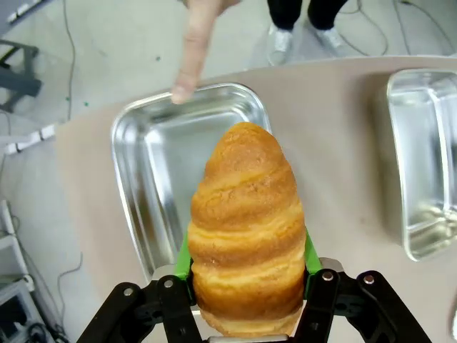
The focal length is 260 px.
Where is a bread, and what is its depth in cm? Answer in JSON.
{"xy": [246, 229], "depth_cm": 9.9}
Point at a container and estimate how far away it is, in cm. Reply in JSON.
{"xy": [161, 163], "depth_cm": 24.9}
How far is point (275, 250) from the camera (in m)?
0.099
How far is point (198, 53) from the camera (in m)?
0.168
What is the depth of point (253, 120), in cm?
20.6
